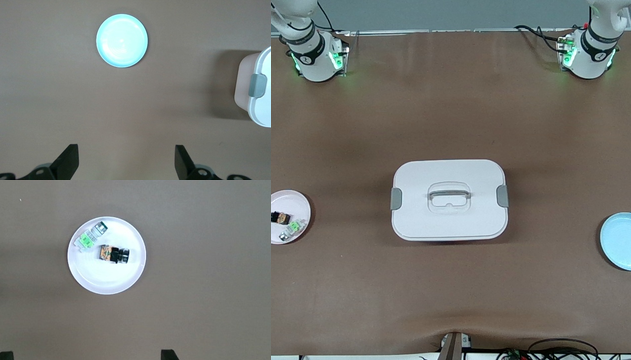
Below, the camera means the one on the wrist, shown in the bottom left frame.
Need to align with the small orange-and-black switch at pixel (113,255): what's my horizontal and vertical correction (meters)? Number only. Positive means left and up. -0.037, 0.034
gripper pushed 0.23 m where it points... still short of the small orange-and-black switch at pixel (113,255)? yep
